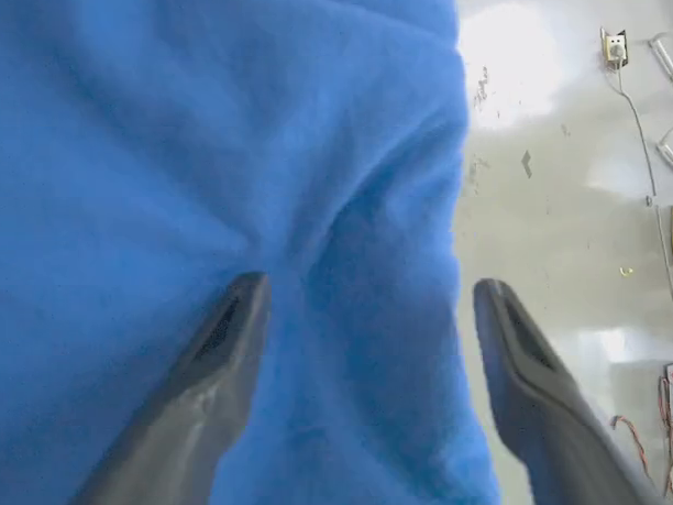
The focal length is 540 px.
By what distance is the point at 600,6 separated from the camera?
1616 millimetres

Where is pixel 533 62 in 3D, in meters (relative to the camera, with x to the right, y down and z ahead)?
(0.472, -0.454, 1.269)

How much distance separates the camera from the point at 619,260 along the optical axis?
153.8cm

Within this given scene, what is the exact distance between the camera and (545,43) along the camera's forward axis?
132.8cm

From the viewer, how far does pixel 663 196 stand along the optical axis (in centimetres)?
187.0

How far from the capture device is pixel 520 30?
1.238m

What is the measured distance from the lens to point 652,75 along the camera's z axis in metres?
1.895

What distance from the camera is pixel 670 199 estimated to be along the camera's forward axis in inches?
74.84

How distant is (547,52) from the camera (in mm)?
1324

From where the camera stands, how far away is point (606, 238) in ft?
4.892

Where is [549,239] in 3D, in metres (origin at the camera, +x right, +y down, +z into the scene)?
(0.501, -0.031, 1.260)
